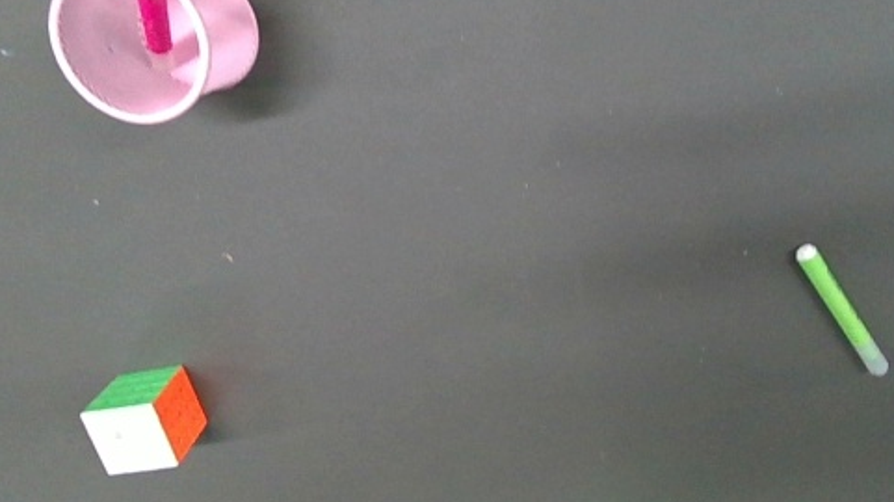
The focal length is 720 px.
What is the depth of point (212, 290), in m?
0.572
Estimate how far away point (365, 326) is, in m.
0.581
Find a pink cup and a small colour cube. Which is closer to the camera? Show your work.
Pink cup: pixel (95, 30), depth ~ 43.5 cm
Small colour cube: pixel (144, 422), depth ~ 54.7 cm
Depths: 43.5 < 54.7
Closer to the camera: pink cup
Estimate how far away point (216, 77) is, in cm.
44.3
